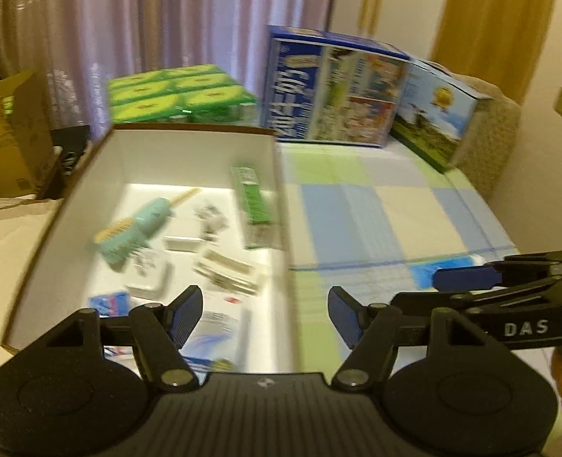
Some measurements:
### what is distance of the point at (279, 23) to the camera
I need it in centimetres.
Close to 117.7 cm.

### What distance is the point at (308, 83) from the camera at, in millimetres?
Its depth is about 507 mm.

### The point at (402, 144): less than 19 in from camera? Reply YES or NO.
NO

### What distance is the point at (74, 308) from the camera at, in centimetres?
About 28.1 cm from the camera.

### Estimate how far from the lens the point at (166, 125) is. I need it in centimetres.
38.7 cm or so.

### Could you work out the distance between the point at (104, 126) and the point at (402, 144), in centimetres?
approx 150.3 cm

